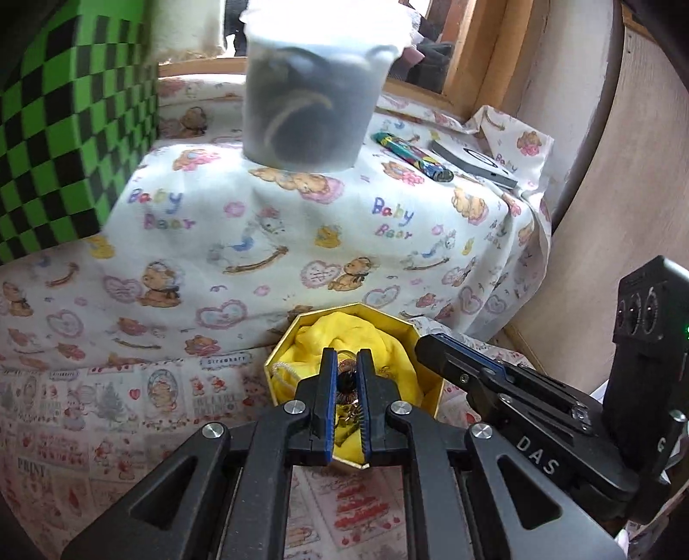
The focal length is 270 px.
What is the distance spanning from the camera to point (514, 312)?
310 millimetres

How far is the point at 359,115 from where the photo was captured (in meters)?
0.125

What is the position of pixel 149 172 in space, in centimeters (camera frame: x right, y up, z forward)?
(-10.7, 6.4, 10.8)

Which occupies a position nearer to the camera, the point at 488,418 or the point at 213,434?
the point at 213,434

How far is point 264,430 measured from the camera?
66 mm

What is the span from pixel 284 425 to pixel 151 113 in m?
0.206

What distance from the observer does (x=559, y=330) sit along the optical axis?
25.3 cm

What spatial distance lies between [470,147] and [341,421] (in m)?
0.318

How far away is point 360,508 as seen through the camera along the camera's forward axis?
136 mm

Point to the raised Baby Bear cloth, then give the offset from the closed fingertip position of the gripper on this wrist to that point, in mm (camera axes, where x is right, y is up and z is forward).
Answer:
[302, 224], offset (-22, 69, 11)

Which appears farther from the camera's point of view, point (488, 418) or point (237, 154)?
point (237, 154)

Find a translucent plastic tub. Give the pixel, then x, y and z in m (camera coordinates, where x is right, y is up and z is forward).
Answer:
(319, 86), at (-0.011, 0.097, 0.101)

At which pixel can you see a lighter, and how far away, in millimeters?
[414,155], 184 millimeters

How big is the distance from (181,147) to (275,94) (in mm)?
76

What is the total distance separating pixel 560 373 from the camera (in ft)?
0.822

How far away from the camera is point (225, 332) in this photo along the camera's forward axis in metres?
0.184

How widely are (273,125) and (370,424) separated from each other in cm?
14.0

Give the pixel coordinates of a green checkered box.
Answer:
[56,129]

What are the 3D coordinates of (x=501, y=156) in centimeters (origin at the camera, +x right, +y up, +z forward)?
(19.1, 15.8, 24.9)

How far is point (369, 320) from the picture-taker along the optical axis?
0.219m

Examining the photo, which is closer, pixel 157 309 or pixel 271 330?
pixel 157 309

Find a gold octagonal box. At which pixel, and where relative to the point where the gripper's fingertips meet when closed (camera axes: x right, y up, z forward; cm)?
[302,321], offset (-3.1, 0.9, 6.8)
